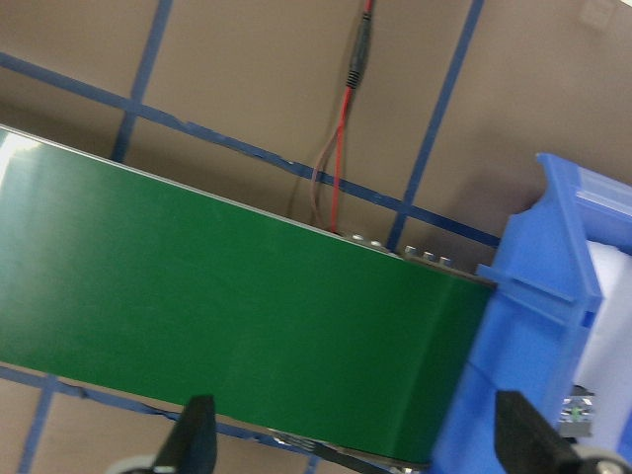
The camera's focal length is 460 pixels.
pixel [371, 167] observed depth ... 15 inches
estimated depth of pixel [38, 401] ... 15 inches
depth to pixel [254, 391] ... 13 inches
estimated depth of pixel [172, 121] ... 14 inches
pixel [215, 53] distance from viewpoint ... 14 inches
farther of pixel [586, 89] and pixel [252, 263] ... pixel [586, 89]
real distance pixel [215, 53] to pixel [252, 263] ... 7 inches
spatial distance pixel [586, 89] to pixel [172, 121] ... 14 inches
